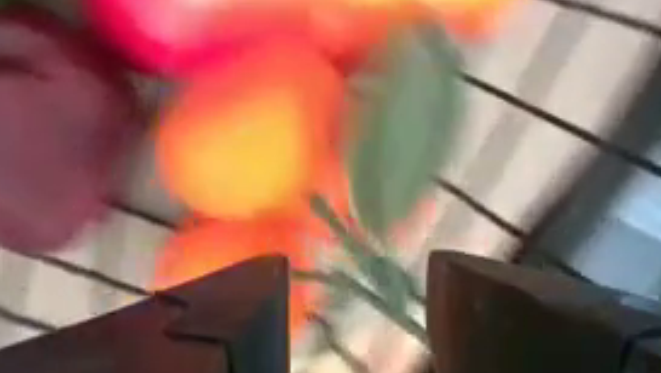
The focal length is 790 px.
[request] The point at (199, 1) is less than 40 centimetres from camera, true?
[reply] yes
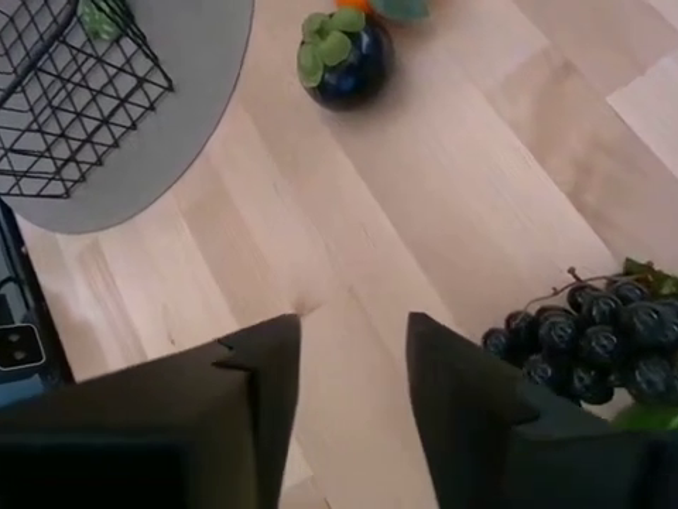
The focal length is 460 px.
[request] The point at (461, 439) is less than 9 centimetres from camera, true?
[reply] yes
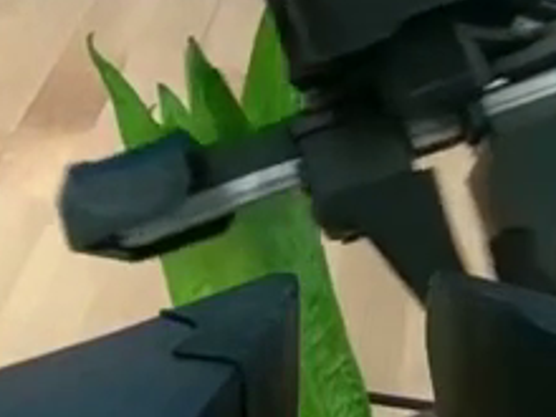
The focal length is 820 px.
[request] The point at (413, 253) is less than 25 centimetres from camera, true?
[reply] yes
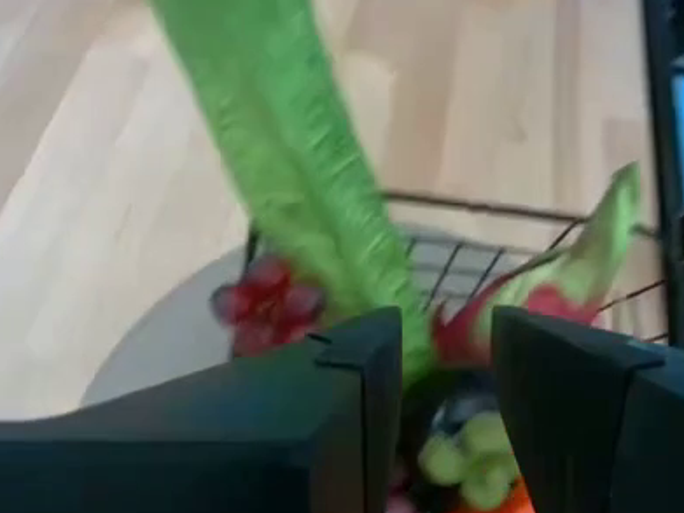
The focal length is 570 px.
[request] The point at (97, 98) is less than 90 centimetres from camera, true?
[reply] yes
